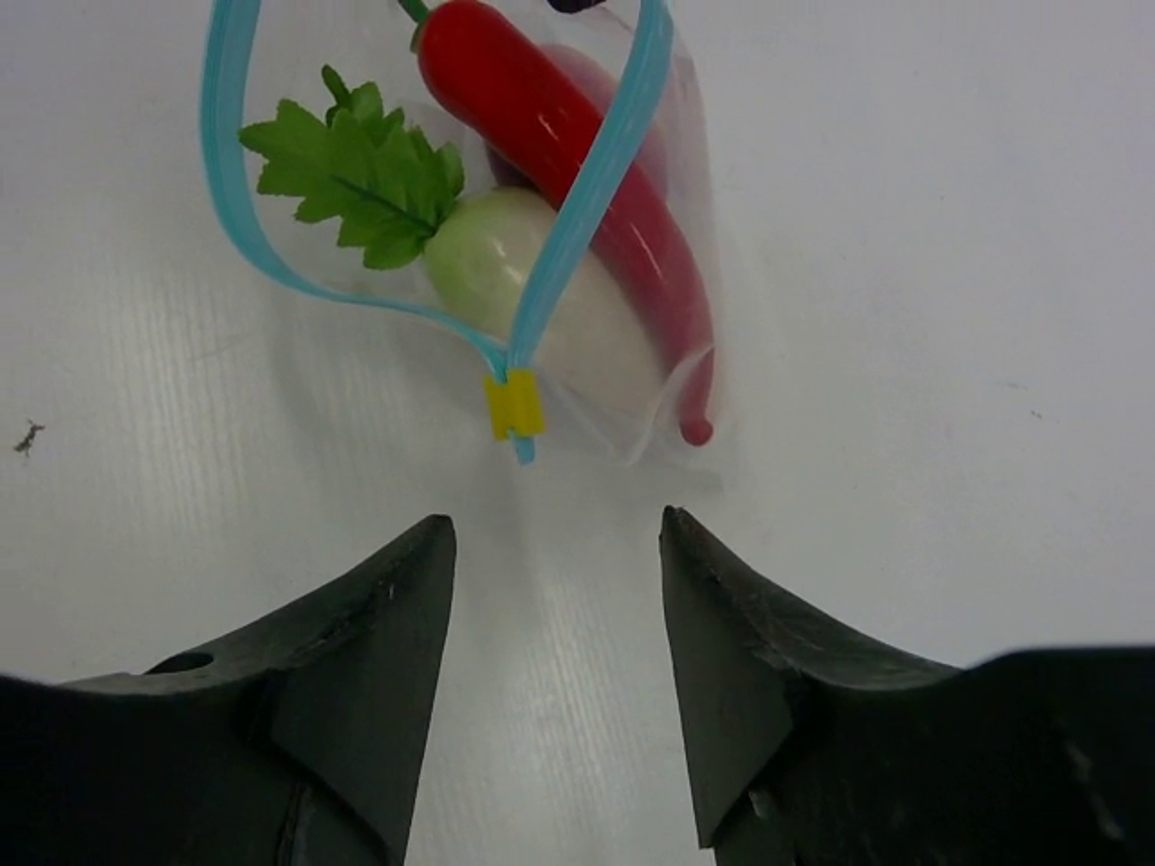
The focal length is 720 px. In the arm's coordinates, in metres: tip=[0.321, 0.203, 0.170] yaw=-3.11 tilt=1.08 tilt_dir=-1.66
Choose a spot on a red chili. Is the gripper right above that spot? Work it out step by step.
Red chili: pixel (547, 127)
Going straight down, the gripper lands at: (495, 553)
Gap right in the image ≈ 0.005 m
Gap up in the image ≈ 0.118 m
Image right, in the arm's axes = (cos(yaw), sin(yaw)) = (cos(-3.11), sin(-3.11)) = (-1.000, -0.032)
Image up, in the arm's axes = (-sin(yaw), cos(yaw)) = (0.032, -1.000)
Move = gap right × image right + gap up × image up = 0.005 × (-1.000, -0.032) + 0.118 × (0.032, -1.000) = (-0.001, -0.118) m
Target = tip + move = (0.321, 0.203) + (-0.001, -0.118) = (0.320, 0.085) m
Distance to move = √((-0.001)² + (-0.118)²) = 0.118 m
Lined up (within 0.02 m)? 0.118 ≥ 0.02, so no
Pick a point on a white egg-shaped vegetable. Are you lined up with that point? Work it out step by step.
White egg-shaped vegetable: pixel (592, 347)
Going straight down, the gripper lands at: (495, 553)
Gap right in the image ≈ 0.024 m
Gap up in the image ≈ 0.062 m
Image right, in the arm's axes = (cos(yaw), sin(yaw)) = (cos(-3.11), sin(-3.11)) = (-1.000, -0.032)
Image up, in the arm's axes = (-sin(yaw), cos(yaw)) = (0.032, -1.000)
Move = gap right × image right + gap up × image up = 0.024 × (-1.000, -0.032) + 0.062 × (0.032, -1.000) = (-0.022, -0.063) m
Target = tip + move = (0.321, 0.203) + (-0.022, -0.063) = (0.299, 0.140) m
Distance to move = √((-0.022)² + (-0.063)²) = 0.067 m
Lined up (within 0.02 m)? 0.067 ≥ 0.02, so no
